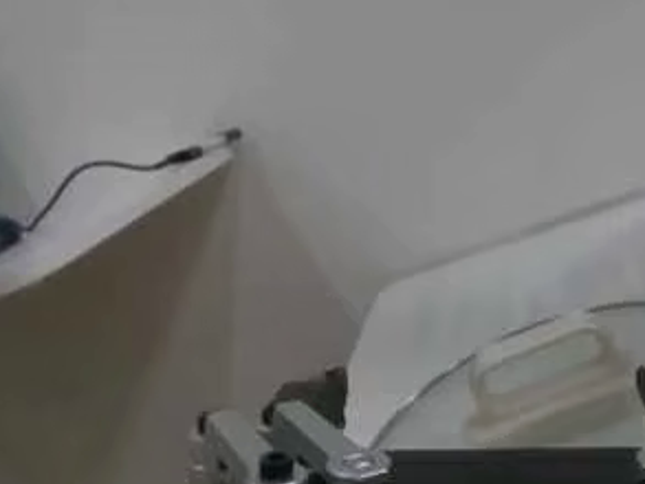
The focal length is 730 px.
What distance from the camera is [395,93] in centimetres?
74.5

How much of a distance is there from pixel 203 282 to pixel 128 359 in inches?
5.94

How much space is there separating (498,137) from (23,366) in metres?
0.658

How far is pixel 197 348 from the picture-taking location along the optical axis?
2.999 ft

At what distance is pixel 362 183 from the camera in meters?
0.789

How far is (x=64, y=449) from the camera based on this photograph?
101.9 cm

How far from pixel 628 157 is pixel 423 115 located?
21.7 cm

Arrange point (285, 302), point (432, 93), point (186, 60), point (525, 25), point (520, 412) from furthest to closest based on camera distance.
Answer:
1. point (285, 302)
2. point (186, 60)
3. point (432, 93)
4. point (525, 25)
5. point (520, 412)

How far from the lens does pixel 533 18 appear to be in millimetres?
679

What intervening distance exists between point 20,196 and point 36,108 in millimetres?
110

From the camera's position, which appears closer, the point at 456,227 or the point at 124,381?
the point at 456,227

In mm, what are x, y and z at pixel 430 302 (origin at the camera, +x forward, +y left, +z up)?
(701, -107, -59)

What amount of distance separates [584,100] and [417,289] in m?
0.259

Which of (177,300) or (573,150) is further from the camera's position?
(177,300)

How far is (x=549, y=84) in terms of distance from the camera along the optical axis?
2.288 ft

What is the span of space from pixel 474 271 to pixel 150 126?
38.7 centimetres

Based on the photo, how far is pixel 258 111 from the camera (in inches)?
31.15

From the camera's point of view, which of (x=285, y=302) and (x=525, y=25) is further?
(x=285, y=302)

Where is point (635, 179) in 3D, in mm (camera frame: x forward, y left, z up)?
(707, -324, 65)

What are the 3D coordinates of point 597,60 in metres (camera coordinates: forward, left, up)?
(0.676, -0.272, 0.180)

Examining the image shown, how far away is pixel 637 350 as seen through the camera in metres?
0.463

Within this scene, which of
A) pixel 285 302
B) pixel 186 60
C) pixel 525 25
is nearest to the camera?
pixel 525 25

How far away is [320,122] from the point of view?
2.551 feet
